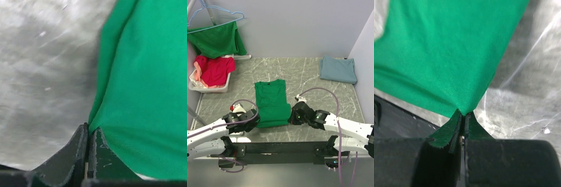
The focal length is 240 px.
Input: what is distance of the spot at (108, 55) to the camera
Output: 19.9 cm
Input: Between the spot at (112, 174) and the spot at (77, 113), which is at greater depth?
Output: the spot at (77, 113)
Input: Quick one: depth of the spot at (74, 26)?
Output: 18.5 cm
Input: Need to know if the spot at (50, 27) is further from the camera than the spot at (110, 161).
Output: yes
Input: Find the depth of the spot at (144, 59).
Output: 20.3 cm
